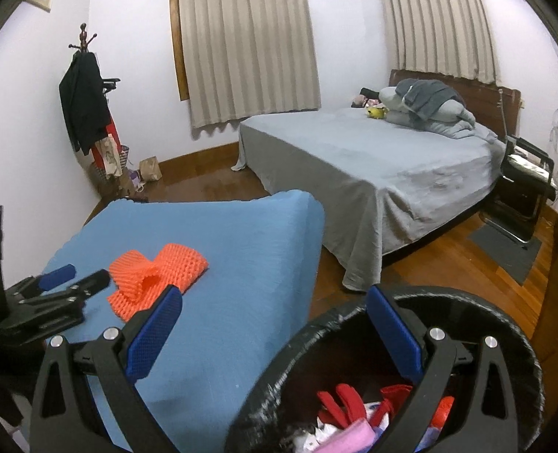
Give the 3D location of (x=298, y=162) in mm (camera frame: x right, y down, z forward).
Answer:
(94, -311, 1061)

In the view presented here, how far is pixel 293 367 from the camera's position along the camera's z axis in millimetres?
167

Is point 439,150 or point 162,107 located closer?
point 439,150

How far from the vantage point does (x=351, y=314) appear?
0.669 feet

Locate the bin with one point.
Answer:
[502,319]

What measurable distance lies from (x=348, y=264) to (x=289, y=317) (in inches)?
23.95

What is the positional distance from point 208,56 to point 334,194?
2092 mm

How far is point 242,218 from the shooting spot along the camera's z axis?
0.408 m

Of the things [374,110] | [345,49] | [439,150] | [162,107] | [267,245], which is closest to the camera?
[267,245]

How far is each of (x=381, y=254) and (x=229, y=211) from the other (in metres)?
0.540

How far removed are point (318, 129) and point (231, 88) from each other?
1425 millimetres

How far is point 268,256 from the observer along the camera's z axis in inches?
12.53

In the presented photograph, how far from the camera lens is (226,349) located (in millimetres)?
201

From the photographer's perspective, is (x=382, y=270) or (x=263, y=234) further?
(x=382, y=270)

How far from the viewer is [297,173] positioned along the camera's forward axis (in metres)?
1.104

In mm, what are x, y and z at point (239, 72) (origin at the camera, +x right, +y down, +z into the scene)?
(-419, -1648, 1976)

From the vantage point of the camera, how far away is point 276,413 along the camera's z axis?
0.134 meters

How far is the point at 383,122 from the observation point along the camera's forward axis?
4.875 feet
